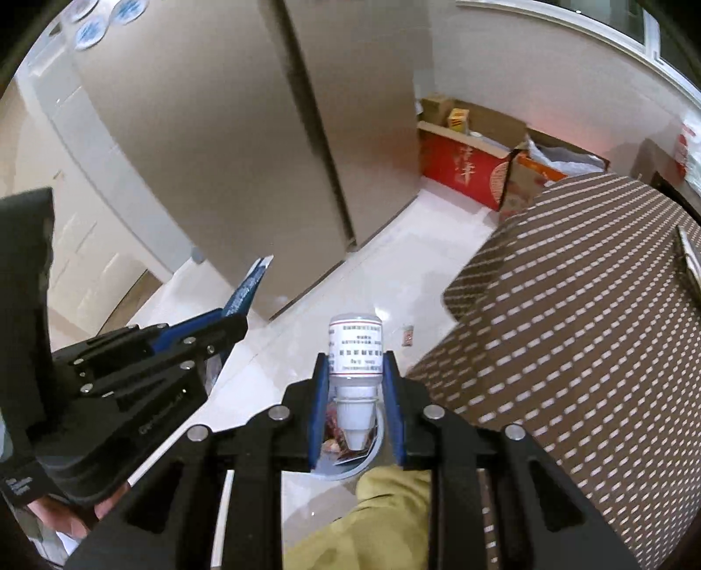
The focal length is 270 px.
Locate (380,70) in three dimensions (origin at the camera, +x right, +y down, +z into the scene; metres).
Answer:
(0.086, -0.685, 0.614)

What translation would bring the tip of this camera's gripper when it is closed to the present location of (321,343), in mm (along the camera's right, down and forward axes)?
(-107, 134, 798)

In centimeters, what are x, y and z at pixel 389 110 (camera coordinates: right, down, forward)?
(12.7, -62.1, 75.6)

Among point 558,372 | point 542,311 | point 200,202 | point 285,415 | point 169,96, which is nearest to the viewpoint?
point 285,415

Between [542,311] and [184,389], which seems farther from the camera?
[542,311]

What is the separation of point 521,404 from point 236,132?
0.67 metres

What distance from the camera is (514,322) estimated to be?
0.14 meters

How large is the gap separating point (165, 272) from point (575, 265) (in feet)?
5.40

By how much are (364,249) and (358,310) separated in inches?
11.08

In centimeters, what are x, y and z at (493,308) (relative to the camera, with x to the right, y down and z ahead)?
(8.7, 0.9, 14.9)

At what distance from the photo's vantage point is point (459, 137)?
0.91 metres

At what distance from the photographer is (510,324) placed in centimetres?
13.9

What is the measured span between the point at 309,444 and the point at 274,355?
0.93 m

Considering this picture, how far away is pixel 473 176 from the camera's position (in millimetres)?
1047

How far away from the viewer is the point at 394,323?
914mm

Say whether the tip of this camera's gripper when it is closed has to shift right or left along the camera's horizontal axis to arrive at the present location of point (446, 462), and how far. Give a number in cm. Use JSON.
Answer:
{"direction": "right", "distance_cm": 2.3}

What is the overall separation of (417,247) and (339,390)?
1022mm

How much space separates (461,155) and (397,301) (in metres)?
0.71

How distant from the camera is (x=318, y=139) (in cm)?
66.4

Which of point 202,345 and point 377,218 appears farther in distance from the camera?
point 377,218

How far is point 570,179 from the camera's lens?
7.78 inches

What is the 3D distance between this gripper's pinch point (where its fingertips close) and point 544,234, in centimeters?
17.3

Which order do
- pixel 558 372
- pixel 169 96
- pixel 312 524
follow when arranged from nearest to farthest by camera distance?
1. pixel 558 372
2. pixel 169 96
3. pixel 312 524

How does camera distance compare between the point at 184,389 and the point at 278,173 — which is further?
the point at 278,173

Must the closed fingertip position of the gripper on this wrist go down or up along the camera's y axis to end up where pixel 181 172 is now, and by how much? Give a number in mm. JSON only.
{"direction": "up", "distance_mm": 304}

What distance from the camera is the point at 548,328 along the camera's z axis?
0.13 meters

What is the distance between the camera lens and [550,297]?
140mm
